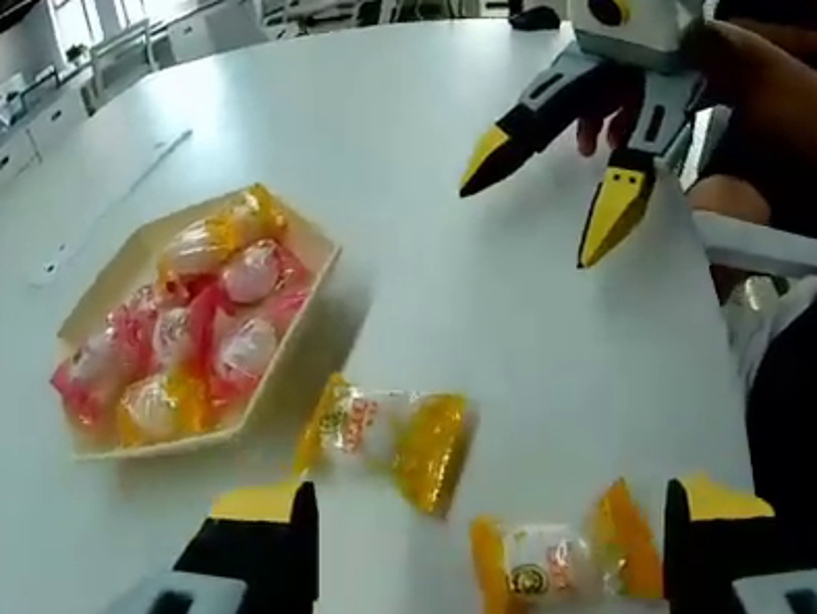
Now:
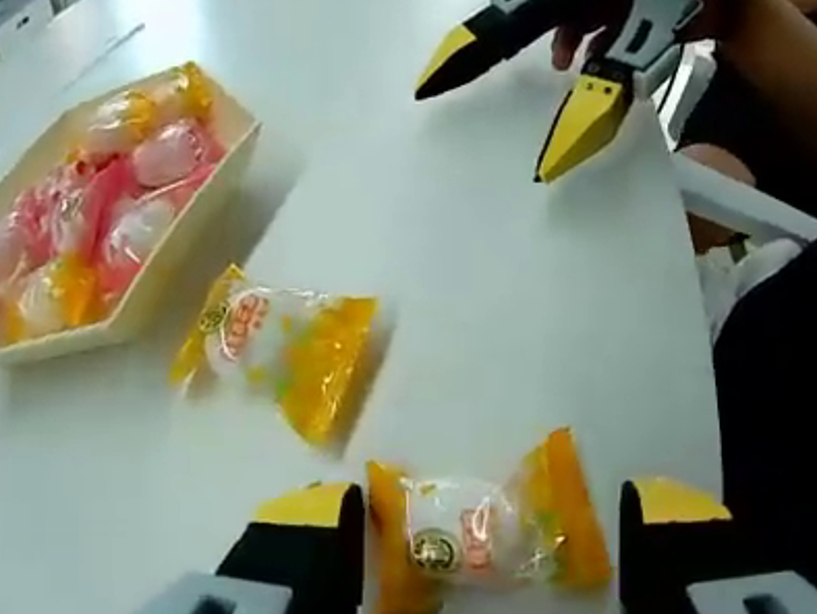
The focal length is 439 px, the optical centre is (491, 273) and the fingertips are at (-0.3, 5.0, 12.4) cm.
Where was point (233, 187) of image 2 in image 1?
[319, 302]
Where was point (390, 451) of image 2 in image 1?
[487, 509]
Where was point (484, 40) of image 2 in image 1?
[517, 138]
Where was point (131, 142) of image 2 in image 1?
[217, 264]
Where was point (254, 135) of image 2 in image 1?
[336, 258]
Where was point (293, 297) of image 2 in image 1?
[395, 397]
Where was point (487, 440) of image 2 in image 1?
[562, 493]
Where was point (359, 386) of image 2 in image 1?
[456, 464]
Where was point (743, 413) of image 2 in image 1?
[779, 448]
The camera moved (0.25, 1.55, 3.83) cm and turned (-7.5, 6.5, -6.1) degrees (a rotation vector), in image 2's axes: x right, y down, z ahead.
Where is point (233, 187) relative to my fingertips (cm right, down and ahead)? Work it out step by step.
In image 1: (319, 302)
Lens distortion: too large to triangulate
Depth by eye ≈ 17.6 cm
Right of the camera ≈ -12.0 cm
Down from the camera ≈ -4.0 cm
From the fingertips = (right, down, depth) - fingertips = (-12.0, -4.0, 17.6) - (-0.3, 5.0, 12.4) = (-11.7, -9.0, 5.2) cm
Between the fingers? no
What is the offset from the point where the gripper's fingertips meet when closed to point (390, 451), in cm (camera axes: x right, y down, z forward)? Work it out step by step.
In image 1: (487, 509)
Lens distortion: too large to triangulate
Depth by eye ≈ 13.0 cm
Right of the camera ≈ -3.2 cm
Down from the camera ≈ 5.7 cm
From the fingertips = (right, down, depth) - fingertips = (-3.2, 5.7, 13.0) - (-0.3, 5.0, 12.4) = (-2.9, 0.7, 0.6) cm
Between the fingers? maybe
